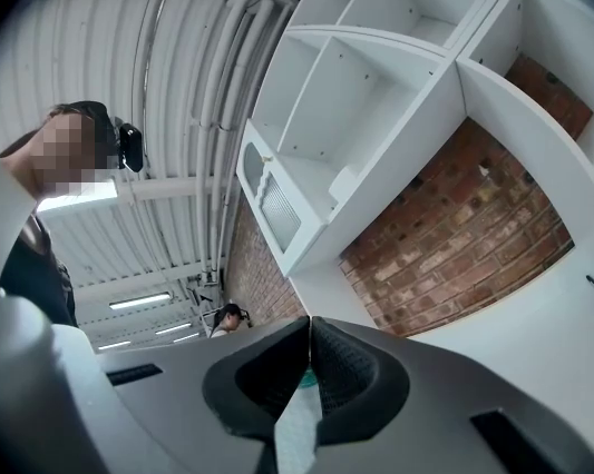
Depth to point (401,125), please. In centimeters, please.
22.3cm

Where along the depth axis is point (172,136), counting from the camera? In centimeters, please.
130.4cm

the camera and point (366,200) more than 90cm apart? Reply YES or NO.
NO

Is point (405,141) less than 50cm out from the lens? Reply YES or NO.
YES

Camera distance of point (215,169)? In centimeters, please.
144.3cm

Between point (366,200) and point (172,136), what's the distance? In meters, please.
1.873m

